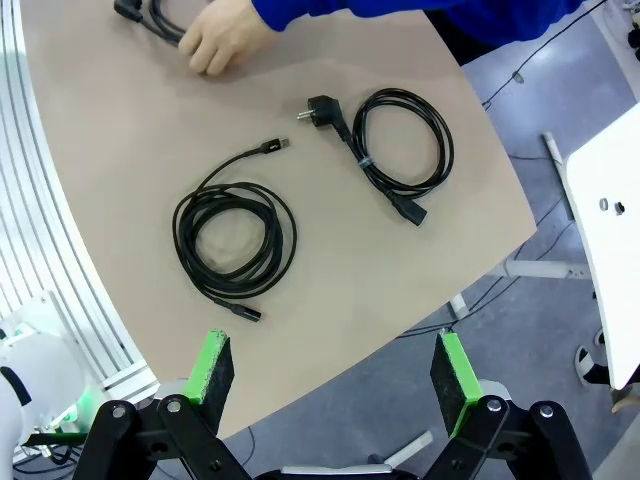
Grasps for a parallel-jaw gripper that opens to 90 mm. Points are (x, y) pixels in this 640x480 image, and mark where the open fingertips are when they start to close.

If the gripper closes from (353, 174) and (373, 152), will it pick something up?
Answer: Yes

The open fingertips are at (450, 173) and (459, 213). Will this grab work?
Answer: No

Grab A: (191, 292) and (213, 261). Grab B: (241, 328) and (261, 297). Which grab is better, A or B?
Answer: A

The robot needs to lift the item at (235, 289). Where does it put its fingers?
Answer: [[252, 231], [298, 211]]

